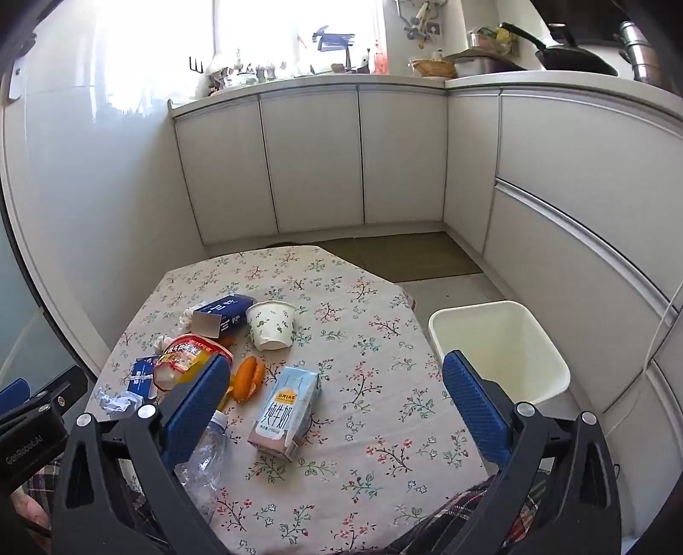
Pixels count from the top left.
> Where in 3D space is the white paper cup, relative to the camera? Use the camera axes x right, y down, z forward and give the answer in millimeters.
(-104, 57, 407)
